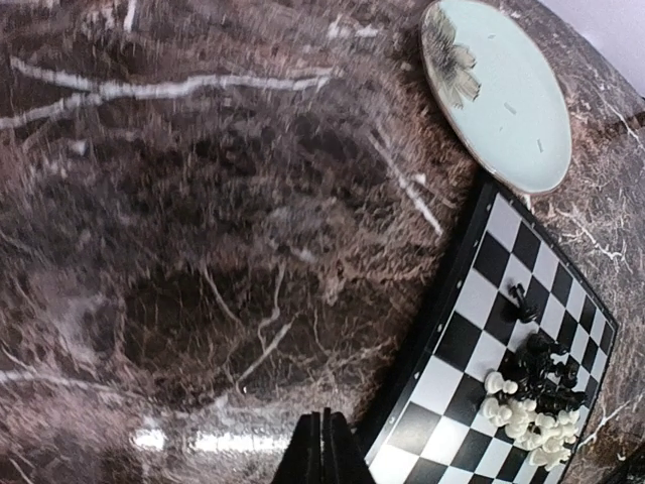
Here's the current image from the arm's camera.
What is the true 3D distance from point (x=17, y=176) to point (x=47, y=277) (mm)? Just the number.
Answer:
65
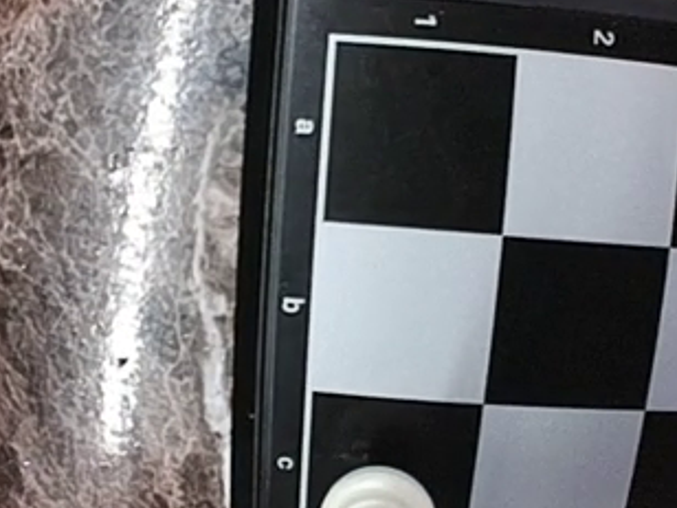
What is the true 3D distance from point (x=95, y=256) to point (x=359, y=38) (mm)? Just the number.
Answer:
72
